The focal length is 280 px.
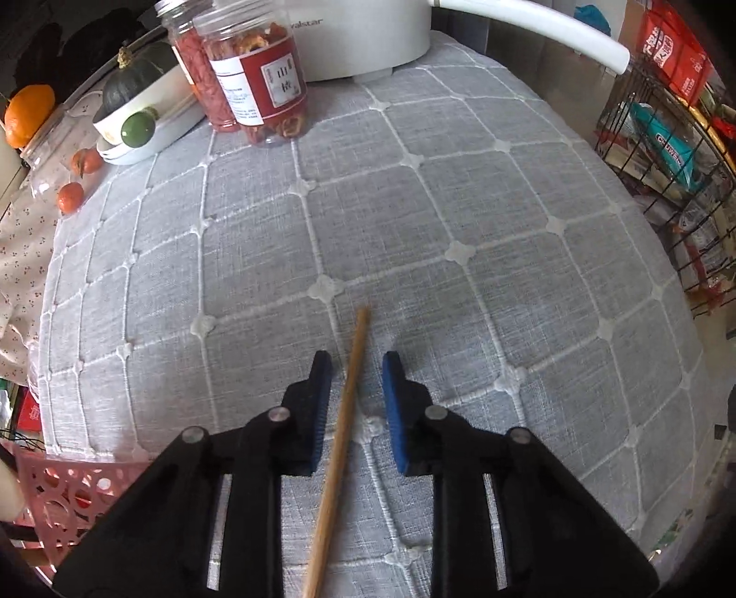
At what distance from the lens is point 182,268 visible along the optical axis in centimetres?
15.6

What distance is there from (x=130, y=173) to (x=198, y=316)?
0.22m

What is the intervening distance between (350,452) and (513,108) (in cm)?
28.0

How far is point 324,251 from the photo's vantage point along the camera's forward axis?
149 mm

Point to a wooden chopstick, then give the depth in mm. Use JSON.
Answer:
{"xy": [342, 441], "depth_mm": 109}

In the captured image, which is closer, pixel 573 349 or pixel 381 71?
pixel 573 349

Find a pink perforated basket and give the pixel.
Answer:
(64, 497)

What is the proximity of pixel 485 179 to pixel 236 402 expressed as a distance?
19.1 cm

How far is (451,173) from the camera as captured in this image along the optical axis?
0.527 ft

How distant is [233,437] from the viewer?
0.236 feet

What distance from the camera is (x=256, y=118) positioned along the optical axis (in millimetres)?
161

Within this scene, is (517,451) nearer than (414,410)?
Yes

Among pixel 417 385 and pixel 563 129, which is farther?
pixel 563 129

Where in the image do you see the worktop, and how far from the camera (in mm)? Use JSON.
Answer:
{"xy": [459, 206], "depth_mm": 151}

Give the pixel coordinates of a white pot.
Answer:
(359,37)

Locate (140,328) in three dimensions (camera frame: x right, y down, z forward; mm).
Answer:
(-139, 25, 143)

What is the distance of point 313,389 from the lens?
0.09 m

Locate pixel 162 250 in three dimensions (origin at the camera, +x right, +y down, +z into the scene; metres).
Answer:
(-0.136, -0.027, 0.164)

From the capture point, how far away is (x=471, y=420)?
0.11 metres

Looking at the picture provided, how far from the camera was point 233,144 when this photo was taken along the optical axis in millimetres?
197

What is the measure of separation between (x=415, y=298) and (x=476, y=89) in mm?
215
